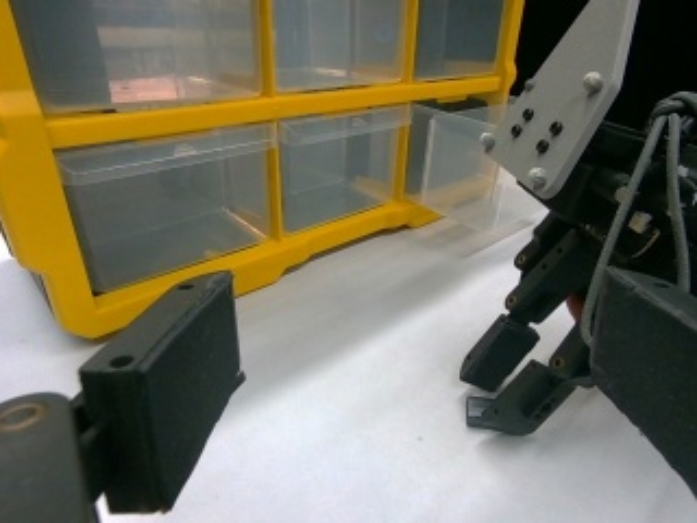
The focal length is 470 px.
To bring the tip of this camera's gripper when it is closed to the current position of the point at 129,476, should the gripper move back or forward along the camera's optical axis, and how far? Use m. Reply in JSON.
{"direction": "back", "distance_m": 0.042}

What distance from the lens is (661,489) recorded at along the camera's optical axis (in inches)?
7.67

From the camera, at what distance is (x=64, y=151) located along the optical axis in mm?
223

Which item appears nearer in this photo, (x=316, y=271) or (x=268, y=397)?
(x=268, y=397)

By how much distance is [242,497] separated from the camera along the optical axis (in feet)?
0.622

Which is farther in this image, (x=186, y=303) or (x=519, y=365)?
(x=519, y=365)

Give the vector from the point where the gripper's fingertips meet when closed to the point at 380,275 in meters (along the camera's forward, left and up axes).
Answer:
(0.231, -0.006, -0.003)

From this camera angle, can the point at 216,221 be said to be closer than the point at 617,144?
No

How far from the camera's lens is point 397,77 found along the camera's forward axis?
0.351 meters

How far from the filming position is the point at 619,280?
0.285 ft

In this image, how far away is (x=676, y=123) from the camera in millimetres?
144

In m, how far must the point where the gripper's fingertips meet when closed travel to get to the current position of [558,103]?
0.107

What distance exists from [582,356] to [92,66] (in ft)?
0.825

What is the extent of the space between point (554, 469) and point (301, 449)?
112 millimetres

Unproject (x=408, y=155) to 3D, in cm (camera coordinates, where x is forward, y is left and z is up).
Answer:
(38.4, -4.9, 8.6)

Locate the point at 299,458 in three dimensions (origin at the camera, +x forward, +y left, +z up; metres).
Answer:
(0.206, 0.021, -0.085)

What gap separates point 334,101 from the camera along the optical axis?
1.019 ft

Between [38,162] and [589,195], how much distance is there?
231mm

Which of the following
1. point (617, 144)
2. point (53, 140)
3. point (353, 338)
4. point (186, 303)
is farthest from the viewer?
point (353, 338)

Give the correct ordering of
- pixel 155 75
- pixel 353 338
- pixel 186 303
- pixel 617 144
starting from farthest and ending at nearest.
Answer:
1. pixel 353 338
2. pixel 155 75
3. pixel 617 144
4. pixel 186 303

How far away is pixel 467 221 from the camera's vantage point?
358 mm

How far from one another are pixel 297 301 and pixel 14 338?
156 millimetres

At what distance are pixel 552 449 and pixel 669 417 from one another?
158mm

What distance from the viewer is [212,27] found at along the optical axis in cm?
25.2

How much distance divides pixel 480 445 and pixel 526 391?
35 mm

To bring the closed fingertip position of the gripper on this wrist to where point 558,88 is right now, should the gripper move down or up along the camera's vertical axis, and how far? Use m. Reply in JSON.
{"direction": "up", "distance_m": 0.073}

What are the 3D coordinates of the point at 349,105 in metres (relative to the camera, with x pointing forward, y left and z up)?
(0.320, -0.001, 0.105)
